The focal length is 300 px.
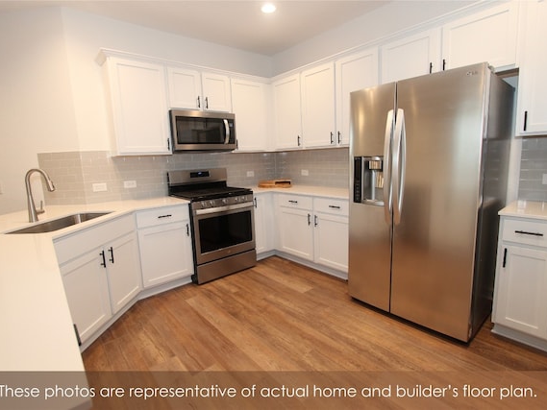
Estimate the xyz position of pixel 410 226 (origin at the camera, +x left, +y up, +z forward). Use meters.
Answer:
(-0.98, -0.15, 2.19)

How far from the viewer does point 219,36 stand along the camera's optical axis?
353 centimetres

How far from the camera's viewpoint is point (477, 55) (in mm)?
2226

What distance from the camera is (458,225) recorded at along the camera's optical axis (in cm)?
197

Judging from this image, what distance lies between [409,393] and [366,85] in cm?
252

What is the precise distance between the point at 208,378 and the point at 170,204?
63.5 inches

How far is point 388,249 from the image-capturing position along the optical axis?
7.64 feet

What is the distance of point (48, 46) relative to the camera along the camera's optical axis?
2.73 meters

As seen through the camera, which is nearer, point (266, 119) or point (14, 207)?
point (14, 207)

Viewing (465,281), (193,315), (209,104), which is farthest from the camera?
(209,104)

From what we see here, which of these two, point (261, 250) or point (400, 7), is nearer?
point (400, 7)

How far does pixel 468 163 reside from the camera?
6.20 ft

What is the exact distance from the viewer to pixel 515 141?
7.74ft

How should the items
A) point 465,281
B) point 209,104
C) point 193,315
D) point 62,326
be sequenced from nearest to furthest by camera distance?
point 62,326 < point 465,281 < point 193,315 < point 209,104

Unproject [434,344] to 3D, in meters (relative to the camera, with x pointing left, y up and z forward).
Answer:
(-1.11, -0.96, 2.09)

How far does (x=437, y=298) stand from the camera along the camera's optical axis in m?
2.13

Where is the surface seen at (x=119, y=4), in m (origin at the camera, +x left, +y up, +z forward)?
(1.40, 1.83, 2.70)

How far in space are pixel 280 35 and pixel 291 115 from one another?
37.4 inches

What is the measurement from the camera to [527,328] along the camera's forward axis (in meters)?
1.98

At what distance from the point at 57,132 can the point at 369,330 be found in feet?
10.9

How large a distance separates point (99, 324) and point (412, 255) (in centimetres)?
236

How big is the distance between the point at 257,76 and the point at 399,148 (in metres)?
2.57

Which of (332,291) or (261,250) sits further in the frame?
(261,250)
